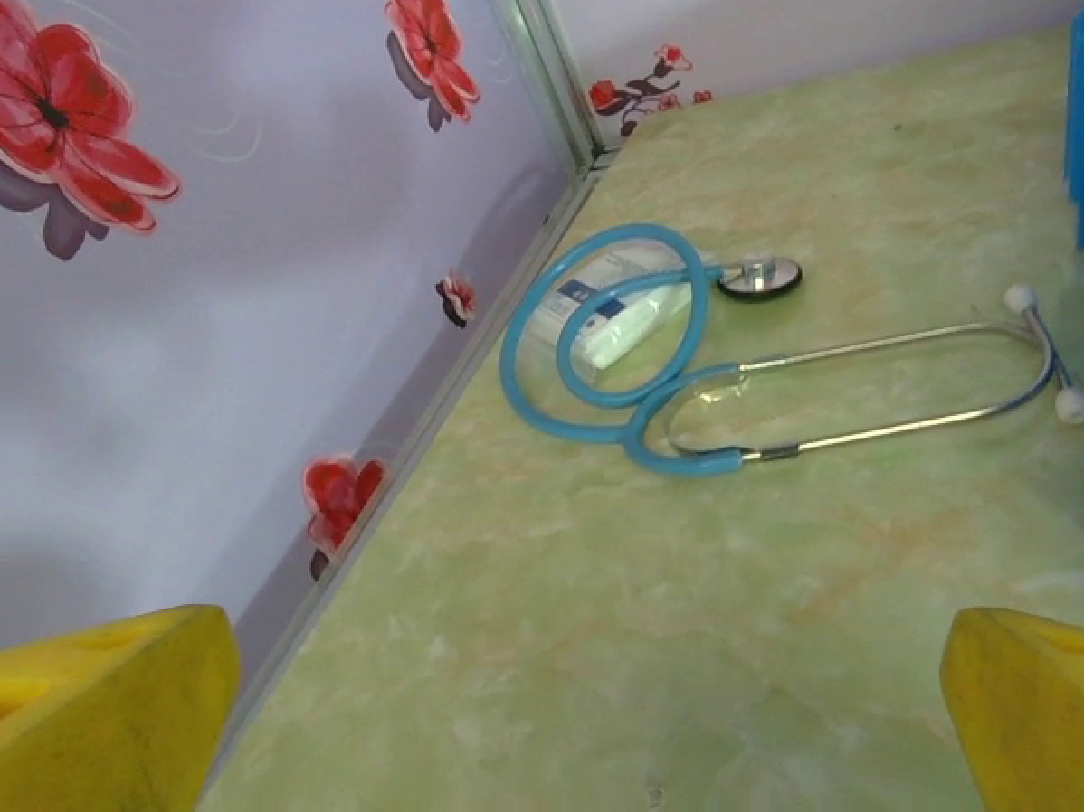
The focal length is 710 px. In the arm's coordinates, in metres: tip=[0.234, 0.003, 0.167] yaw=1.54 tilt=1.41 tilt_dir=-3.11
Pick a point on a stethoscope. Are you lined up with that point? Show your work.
Stethoscope: pixel (753, 279)
Spot straight below the gripper: below the picture
Gap right in the picture ≈ 0.041 m
Gap up in the picture ≈ 0.275 m
Picture right, in the arm's axes = (cos(yaw), sin(yaw)) = (cos(1.54), sin(1.54)) = (0.031, 1.000)
Picture up, in the arm's axes = (-sin(yaw), cos(yaw)) = (-1.000, 0.031)
Move = gap right × picture right + gap up × picture up = 0.041 × (0.031, 1.000) + 0.275 × (-1.000, 0.031) = (-0.274, 0.050) m
Target = tip + move = (0.234, 0.003) + (-0.274, 0.050) = (-0.040, 0.053) m
Distance to move = √((-0.274)² + 0.050²) = 0.279 m
Lined up (within 0.02 m)? 0.279 ≥ 0.02, so no
